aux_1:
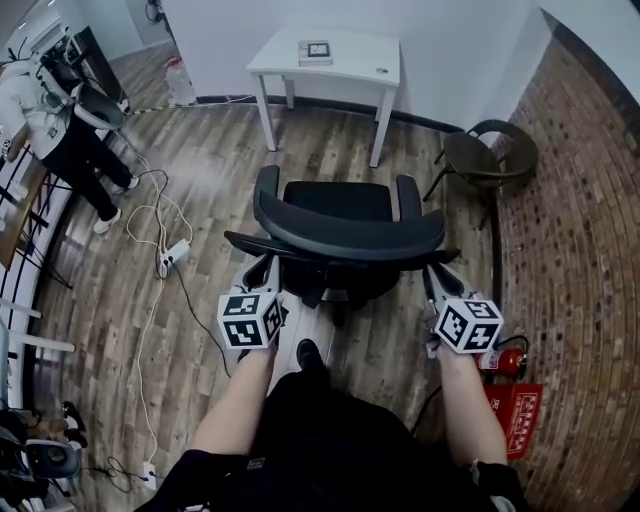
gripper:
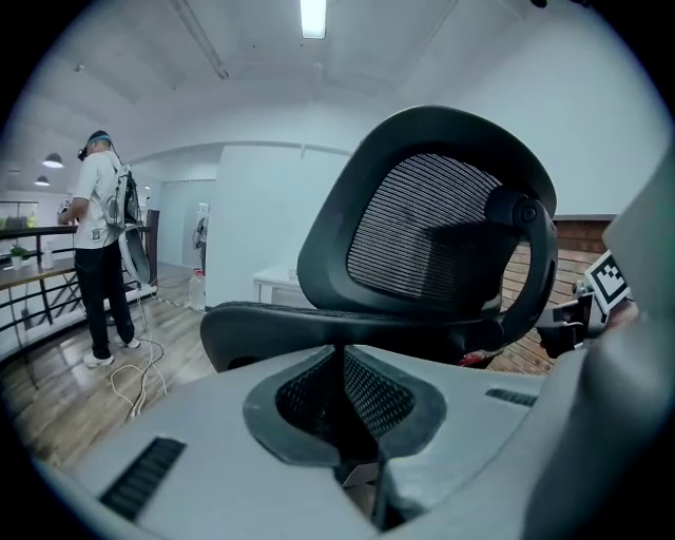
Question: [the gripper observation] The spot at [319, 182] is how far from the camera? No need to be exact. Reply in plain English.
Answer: I'd say 6 ft.

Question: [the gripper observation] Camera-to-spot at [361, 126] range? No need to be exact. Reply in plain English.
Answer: About 5 ft from the camera.

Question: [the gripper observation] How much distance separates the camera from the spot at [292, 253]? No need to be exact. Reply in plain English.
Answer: The depth is 6 ft.

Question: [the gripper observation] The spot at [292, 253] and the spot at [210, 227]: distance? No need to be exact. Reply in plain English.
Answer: The distance is about 4 ft.

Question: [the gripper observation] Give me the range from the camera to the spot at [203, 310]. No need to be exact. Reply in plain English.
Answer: About 6 ft.

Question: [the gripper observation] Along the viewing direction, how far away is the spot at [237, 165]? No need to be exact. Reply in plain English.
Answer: It's about 5 ft away.

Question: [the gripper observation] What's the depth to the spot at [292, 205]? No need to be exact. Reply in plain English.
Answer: 6 ft or so.

